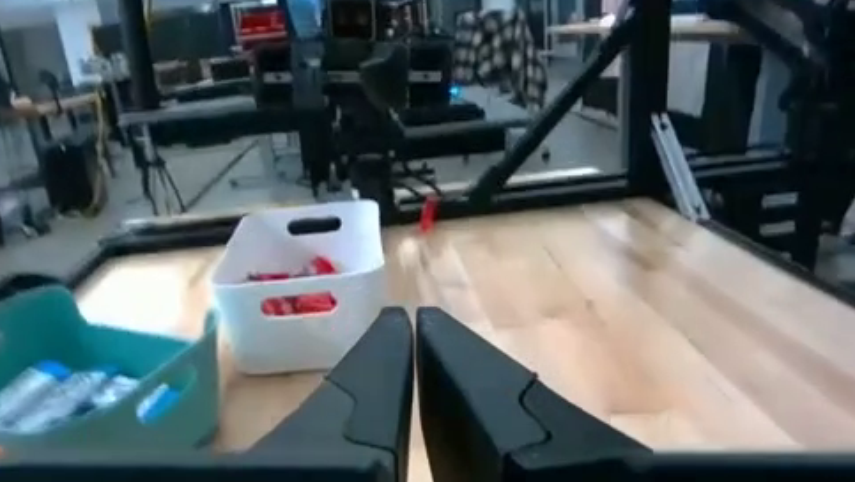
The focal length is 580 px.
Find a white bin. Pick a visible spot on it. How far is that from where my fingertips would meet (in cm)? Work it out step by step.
Where the fingertips would meet: pixel (414, 330), depth ≈ 11.0 cm
White bin: pixel (278, 342), depth ≈ 43.6 cm
Forward = object depth - fingertip depth = 43.6 - 11.0 = 32.6 cm
Right of the fingertips ≈ -7.2 cm
Down from the fingertips ≈ 6.6 cm
Distance = √(forward² + right² + down²) = √(32.6² + (-7.2)² + 6.6²) = 34.0 cm
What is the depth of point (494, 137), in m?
1.070
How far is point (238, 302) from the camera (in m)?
0.422
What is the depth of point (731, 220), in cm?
74.9
